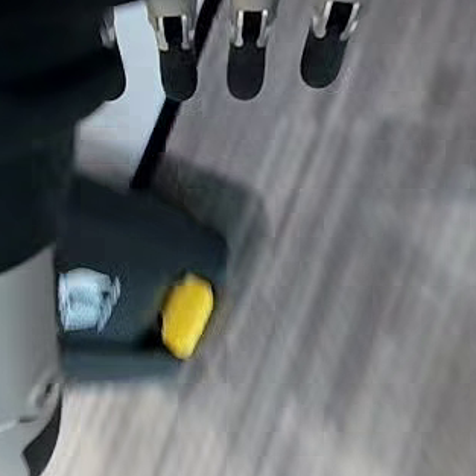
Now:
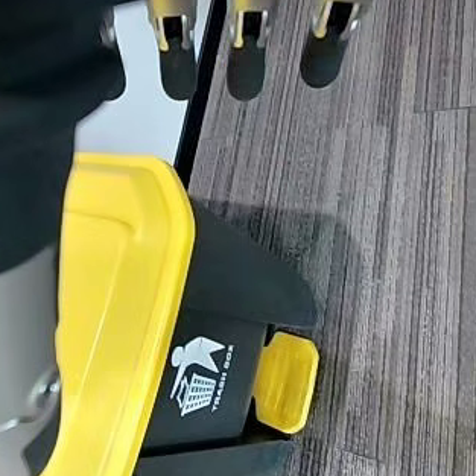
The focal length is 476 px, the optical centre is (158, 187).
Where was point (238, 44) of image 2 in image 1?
on the gripper
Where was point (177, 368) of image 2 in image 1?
hidden
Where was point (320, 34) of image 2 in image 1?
on the gripper
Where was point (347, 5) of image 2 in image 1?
on the gripper
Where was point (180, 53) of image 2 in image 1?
on the gripper
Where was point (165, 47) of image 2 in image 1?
on the gripper
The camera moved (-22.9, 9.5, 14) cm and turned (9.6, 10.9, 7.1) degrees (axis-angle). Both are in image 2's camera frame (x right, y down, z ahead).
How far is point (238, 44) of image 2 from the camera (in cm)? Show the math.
Same point in image 1: it moves with the camera, so can't triangulate
Depth by eye ≈ 16.1 cm
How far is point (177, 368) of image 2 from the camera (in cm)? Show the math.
Same point in image 1: hidden, so can't triangulate
Depth by eye ≈ 38.5 cm
